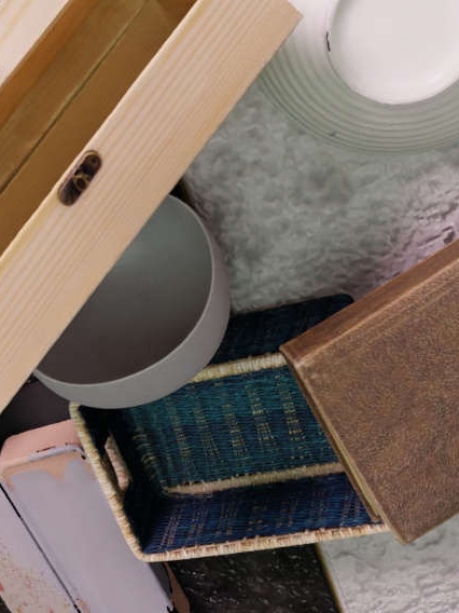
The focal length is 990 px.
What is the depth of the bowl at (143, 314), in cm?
59.7
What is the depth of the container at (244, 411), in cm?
65.1
